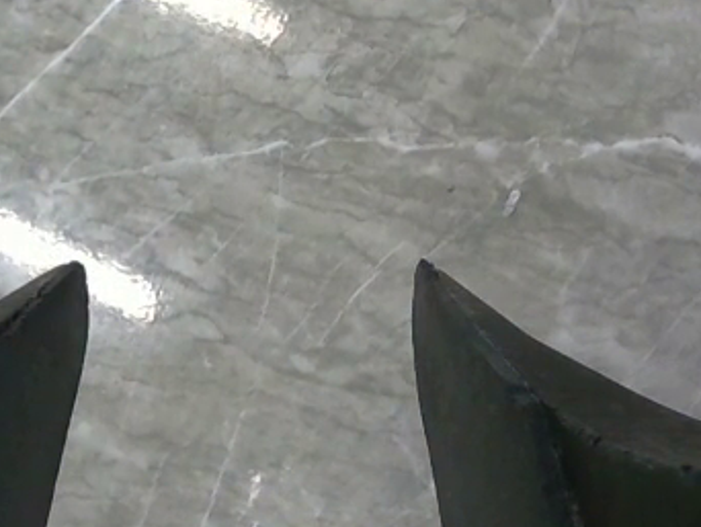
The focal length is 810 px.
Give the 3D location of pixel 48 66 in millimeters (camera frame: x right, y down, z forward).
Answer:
(-116, -76, 296)

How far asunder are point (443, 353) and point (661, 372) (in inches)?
7.74

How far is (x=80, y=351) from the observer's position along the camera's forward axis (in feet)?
0.47

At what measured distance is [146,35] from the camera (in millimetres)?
292

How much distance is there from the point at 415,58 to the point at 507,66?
0.03 metres

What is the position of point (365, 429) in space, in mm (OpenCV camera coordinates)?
(5, 60, 303)

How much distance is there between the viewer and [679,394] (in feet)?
0.96

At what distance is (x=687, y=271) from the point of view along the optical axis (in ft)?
0.95

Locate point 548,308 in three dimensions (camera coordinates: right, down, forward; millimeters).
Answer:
(69, 15, 293)

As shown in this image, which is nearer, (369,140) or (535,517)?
(535,517)

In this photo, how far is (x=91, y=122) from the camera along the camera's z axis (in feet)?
0.97

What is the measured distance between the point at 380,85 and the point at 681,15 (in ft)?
0.34

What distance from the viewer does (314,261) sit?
0.30m

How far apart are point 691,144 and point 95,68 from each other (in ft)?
0.71

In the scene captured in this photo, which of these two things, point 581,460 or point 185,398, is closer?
point 581,460

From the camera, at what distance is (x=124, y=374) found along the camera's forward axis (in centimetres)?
30.7

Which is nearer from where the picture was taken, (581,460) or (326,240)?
(581,460)

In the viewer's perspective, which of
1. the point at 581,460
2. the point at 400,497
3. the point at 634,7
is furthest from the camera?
the point at 400,497

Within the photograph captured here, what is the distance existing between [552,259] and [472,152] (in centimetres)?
4.6

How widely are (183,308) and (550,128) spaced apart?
148 millimetres

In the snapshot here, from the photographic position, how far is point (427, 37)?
28.5cm

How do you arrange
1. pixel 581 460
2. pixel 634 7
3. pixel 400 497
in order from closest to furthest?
pixel 581 460 → pixel 634 7 → pixel 400 497

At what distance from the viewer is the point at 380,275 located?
29.6 centimetres
